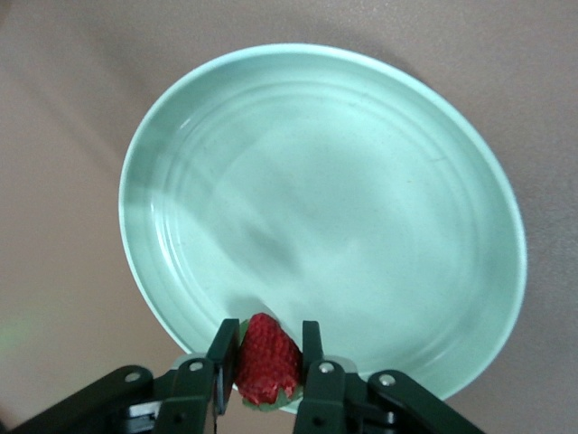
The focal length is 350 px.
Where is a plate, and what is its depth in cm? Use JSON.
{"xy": [302, 183], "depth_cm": 17.5}
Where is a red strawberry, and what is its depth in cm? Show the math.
Pixel: (267, 377)
Edges: (264, 410), (275, 320)
Size in pixels = sqrt((275 - 264)^2 + (410 - 320)^2) = 91 px
Actual size ≈ 3.7 cm
Distance from the camera = focal length * actual size / size in pixels = 350 * 3.7 / 91 = 14.2 cm
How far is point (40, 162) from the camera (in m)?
0.231
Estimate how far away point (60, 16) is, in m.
0.184
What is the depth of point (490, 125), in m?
0.144
